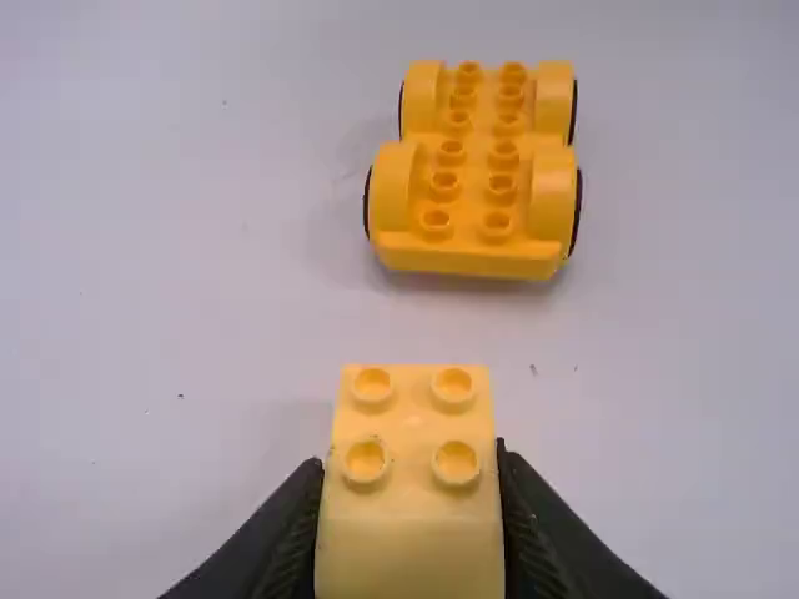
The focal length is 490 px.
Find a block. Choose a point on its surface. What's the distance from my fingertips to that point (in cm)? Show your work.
Where the fingertips would meet: at (412, 481), depth: about 9.5 cm
Block: at (412, 511), depth: about 8.4 cm
Forward = object depth - fingertip depth = 8.4 - 9.5 = -1.1 cm
Right of the fingertips: about 0.0 cm
Down from the fingertips: about 0.1 cm
Total distance = sqrt(forward^2 + right^2 + down^2) = sqrt((-1.1)^2 + 0.0^2 + 0.1^2) = 1.1 cm
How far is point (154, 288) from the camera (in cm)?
16.0
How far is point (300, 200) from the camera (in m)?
0.180
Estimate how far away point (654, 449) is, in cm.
11.5
